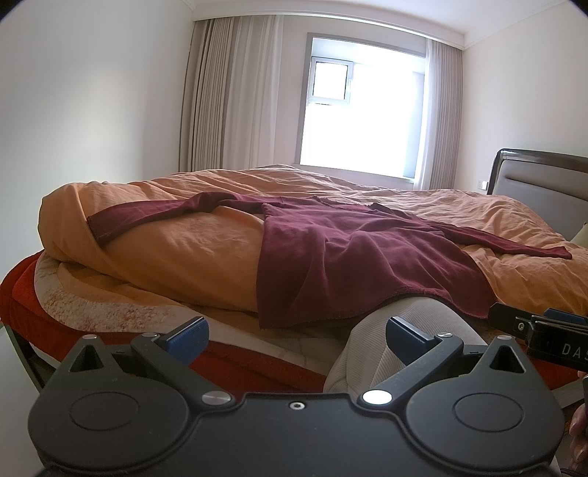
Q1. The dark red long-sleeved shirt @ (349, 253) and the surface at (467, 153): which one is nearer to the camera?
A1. The dark red long-sleeved shirt @ (349, 253).

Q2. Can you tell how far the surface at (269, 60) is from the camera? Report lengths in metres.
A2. 2.50 m.

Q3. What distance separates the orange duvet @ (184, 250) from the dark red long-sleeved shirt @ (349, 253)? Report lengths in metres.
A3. 0.24 m.

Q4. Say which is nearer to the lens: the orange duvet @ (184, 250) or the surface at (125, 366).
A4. The surface at (125, 366).

